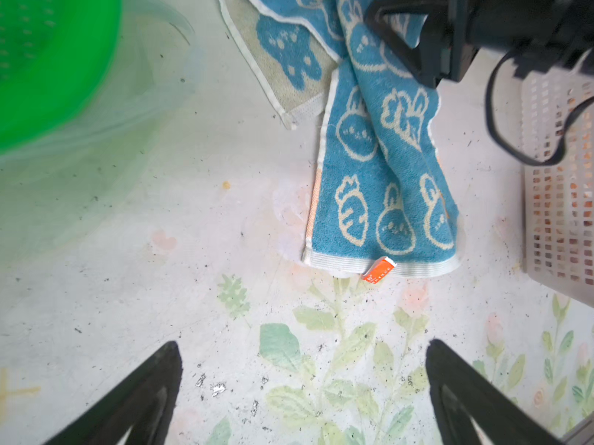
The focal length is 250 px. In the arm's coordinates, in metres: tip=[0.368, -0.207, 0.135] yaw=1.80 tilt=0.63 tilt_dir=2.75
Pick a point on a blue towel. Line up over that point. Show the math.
Blue towel: pixel (384, 209)
Where the gripper would land: (244, 286)
Gap right in the picture ≈ 0.141 m
Gap up in the picture ≈ 0.063 m
Picture right, in the arm's axes = (cos(yaw), sin(yaw)) = (cos(1.80), sin(1.80)) = (-0.227, 0.974)
Picture up, in the arm's axes = (-sin(yaw), cos(yaw)) = (-0.974, -0.227)
Move = gap right * picture right + gap up * picture up = 0.141 * (-0.227, 0.974) + 0.063 * (-0.974, -0.227) = (-0.093, 0.123) m
Target = tip + move = (0.368, -0.207) + (-0.093, 0.123) = (0.275, -0.084) m
Length of the move = sqrt((-0.093)^2 + 0.123^2) = 0.154 m
Lined up to begin with (within 0.02 m)? 0.154 >= 0.02, so no
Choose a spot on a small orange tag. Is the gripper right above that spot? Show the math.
Small orange tag: pixel (384, 264)
Where the gripper would land: (244, 286)
Gap right in the picture ≈ 0.127 m
Gap up in the picture ≈ 0.011 m
Picture right, in the arm's axes = (cos(yaw), sin(yaw)) = (cos(1.80), sin(1.80)) = (-0.227, 0.974)
Picture up, in the arm's axes = (-sin(yaw), cos(yaw)) = (-0.974, -0.227)
Move = gap right * picture right + gap up * picture up = 0.127 * (-0.227, 0.974) + 0.011 * (-0.974, -0.227) = (-0.040, 0.121) m
Target = tip + move = (0.368, -0.207) + (-0.040, 0.121) = (0.328, -0.086) m
Length of the move = sqrt((-0.040)^2 + 0.121^2) = 0.127 m
Lined up (within 0.02 m)? 0.127 >= 0.02, so no
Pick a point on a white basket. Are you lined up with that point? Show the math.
White basket: pixel (577, 192)
Where the gripper would land: (244, 286)
Gap right in the picture ≈ 0.372 m
Gap up in the picture ≈ 0.083 m
Picture right, in the arm's axes = (cos(yaw), sin(yaw)) = (cos(1.80), sin(1.80)) = (-0.227, 0.974)
Picture up, in the arm's axes = (-sin(yaw), cos(yaw)) = (-0.974, -0.227)
Move = gap right * picture right + gap up * picture up = 0.372 * (-0.227, 0.974) + 0.083 * (-0.974, -0.227) = (-0.165, 0.343) m
Target = tip + move = (0.368, -0.207) + (-0.165, 0.343) = (0.203, 0.136) m
Length of the move = sqrt((-0.165)^2 + 0.343^2) = 0.381 m
Lined up (within 0.02 m)? 0.381 >= 0.02, so no
